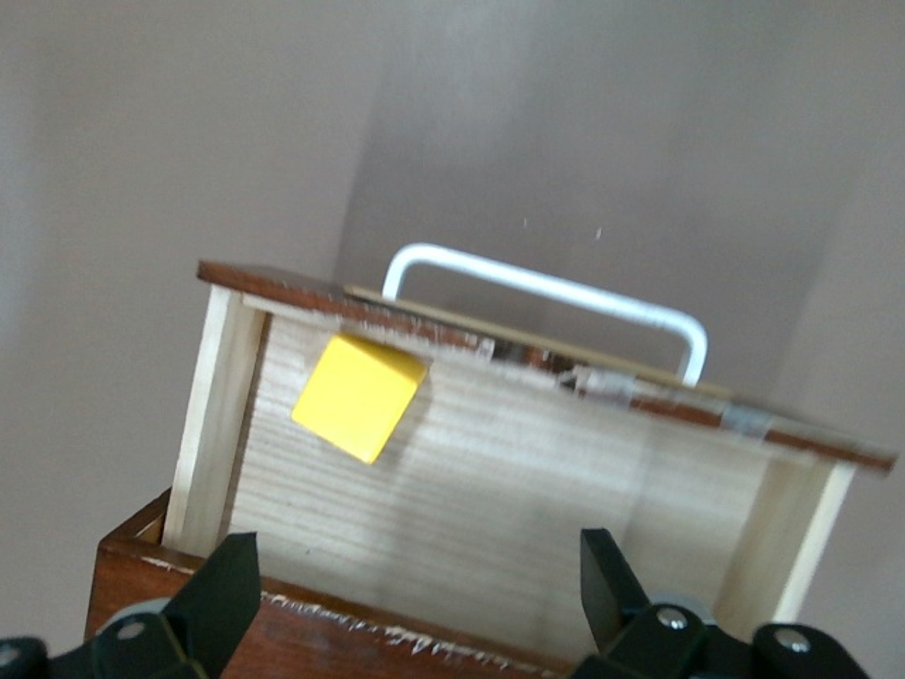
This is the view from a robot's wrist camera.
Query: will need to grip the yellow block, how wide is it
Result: 1.9 inches
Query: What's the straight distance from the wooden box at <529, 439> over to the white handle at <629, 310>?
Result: 3.7 inches
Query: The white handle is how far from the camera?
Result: 10.9 inches
